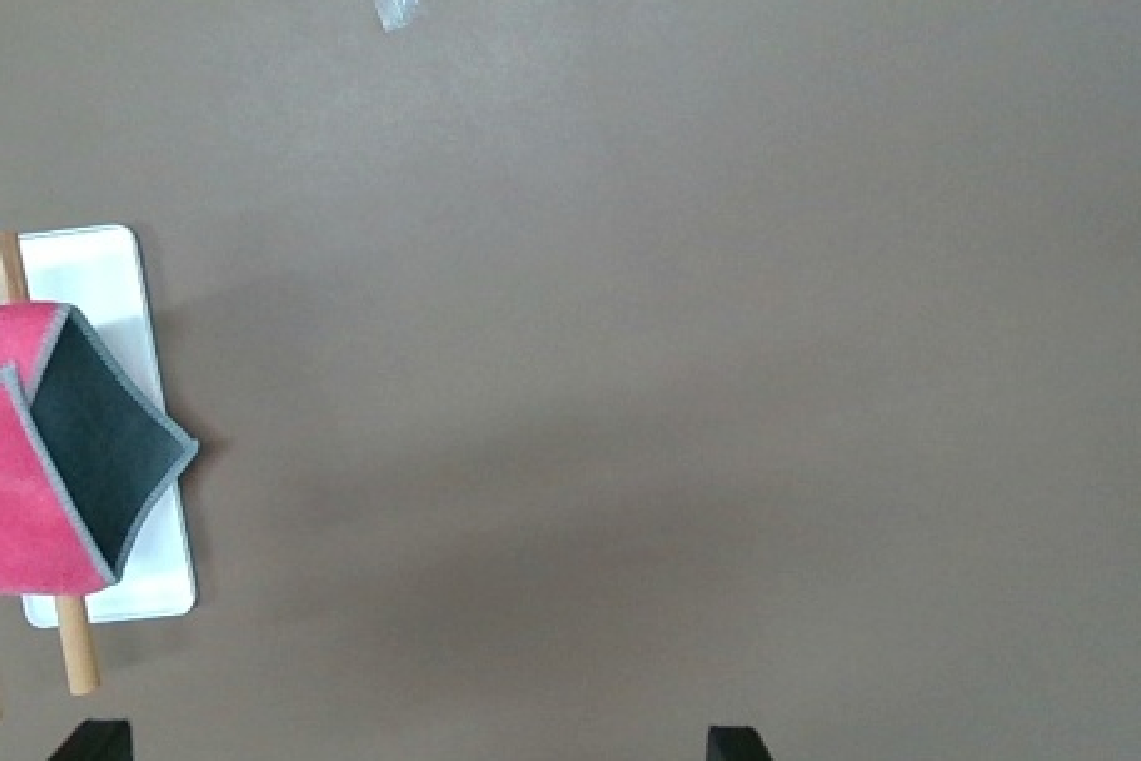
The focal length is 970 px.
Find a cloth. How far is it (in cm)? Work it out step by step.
Position in the image: (31, 459)
Edges: (13, 307), (61, 593)
Size in the image = sqrt((61 - 13)**2 + (593 - 307)**2) = 290 px
Actual size ~ 14.4 cm
Distance from the camera = focal length * actual size / size in the image = 970 * 14.4 / 290 = 48.2 cm
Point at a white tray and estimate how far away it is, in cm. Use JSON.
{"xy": [86, 266], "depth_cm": 56.7}
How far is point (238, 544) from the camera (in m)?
0.60
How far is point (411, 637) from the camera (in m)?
0.61
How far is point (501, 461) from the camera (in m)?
0.59
